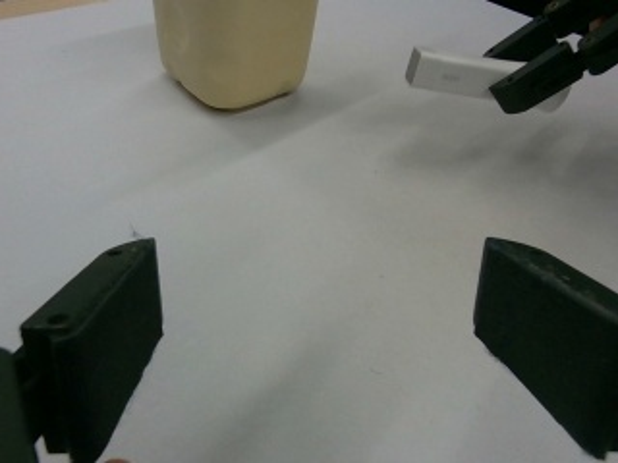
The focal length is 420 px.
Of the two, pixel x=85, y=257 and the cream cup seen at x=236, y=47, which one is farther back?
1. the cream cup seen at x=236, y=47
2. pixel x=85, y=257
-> 1. the cream cup seen at x=236, y=47
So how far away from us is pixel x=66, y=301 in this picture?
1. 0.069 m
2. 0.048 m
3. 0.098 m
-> 1. 0.069 m
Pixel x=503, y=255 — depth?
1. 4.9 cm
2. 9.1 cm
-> 2. 9.1 cm
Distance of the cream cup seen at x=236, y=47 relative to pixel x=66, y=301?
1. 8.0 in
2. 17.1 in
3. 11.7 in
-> 1. 8.0 in
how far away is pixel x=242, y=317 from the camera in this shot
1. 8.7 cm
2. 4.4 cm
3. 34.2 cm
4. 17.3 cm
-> 4. 17.3 cm
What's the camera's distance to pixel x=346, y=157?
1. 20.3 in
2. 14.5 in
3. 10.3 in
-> 3. 10.3 in
